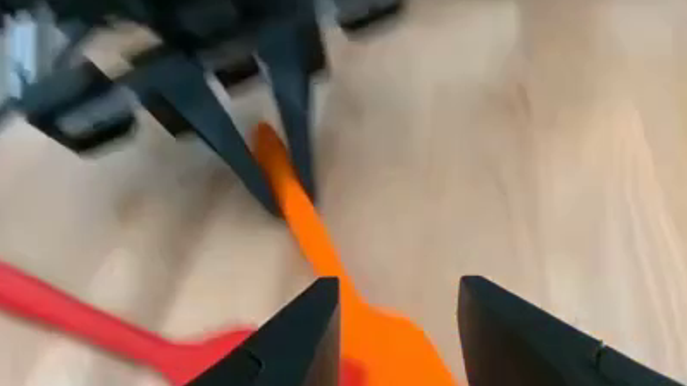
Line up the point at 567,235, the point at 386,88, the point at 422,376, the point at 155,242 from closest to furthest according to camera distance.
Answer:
the point at 422,376
the point at 567,235
the point at 155,242
the point at 386,88

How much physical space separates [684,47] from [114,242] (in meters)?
0.295

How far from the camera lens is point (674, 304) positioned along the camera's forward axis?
0.587 ft

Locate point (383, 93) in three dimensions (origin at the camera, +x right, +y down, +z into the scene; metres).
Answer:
(0.021, -0.053, 0.299)

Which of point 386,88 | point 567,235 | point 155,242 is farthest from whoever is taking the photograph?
point 386,88

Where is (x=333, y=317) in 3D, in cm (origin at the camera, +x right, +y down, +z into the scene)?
(-0.2, 1.9, 8.5)

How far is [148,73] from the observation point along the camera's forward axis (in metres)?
0.227

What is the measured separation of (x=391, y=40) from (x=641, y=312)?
219mm

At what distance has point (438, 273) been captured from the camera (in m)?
0.205

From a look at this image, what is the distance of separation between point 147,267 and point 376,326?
10.5 cm

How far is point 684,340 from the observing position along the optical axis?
169 millimetres

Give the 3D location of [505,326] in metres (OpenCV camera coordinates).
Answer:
(0.024, 0.020, 0.081)

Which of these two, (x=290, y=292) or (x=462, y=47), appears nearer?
(x=290, y=292)

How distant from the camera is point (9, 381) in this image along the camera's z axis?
202 millimetres

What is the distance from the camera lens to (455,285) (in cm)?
20.0

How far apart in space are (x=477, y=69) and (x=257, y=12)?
12.9cm

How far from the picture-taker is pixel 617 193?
218 mm

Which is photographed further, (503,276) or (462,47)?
(462,47)

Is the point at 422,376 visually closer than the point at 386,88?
Yes

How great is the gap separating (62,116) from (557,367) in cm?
22.9

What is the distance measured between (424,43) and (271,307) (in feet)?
0.640

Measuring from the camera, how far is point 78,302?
220 mm

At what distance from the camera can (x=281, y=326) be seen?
0.080 metres
